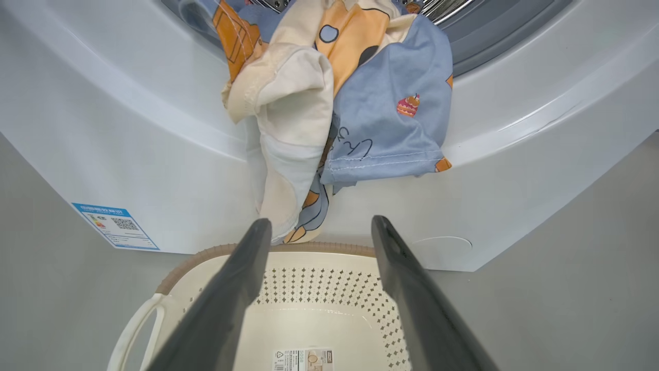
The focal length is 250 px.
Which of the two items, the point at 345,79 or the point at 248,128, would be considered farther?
the point at 248,128

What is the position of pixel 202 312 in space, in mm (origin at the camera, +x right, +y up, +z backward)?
(-31, -33, -61)

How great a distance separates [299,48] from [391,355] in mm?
374

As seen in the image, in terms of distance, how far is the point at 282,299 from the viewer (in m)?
0.355

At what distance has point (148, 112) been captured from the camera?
0.648 ft

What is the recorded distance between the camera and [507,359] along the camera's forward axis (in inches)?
14.12

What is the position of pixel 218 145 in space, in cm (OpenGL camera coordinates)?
(-9.9, 3.0, -22.3)

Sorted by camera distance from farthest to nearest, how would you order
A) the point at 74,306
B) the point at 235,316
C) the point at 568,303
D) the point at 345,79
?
1. the point at 568,303
2. the point at 74,306
3. the point at 345,79
4. the point at 235,316

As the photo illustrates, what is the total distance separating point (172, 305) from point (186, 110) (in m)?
0.190

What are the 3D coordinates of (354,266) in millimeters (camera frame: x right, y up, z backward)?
(31, -106, -308)

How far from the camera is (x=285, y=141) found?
0.168m

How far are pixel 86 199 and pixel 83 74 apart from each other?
167mm

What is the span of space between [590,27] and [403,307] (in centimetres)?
23.5

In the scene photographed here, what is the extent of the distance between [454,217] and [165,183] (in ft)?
1.060

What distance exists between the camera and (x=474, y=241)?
354mm

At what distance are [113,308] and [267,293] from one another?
0.225 m

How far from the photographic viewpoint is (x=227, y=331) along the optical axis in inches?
2.47

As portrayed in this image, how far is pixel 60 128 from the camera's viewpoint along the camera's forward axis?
19.7 centimetres

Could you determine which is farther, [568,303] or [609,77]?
[568,303]

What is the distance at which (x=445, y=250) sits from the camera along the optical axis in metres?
0.372

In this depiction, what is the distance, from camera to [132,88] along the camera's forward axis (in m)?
0.189

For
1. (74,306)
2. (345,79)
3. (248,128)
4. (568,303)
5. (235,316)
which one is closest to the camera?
(235,316)
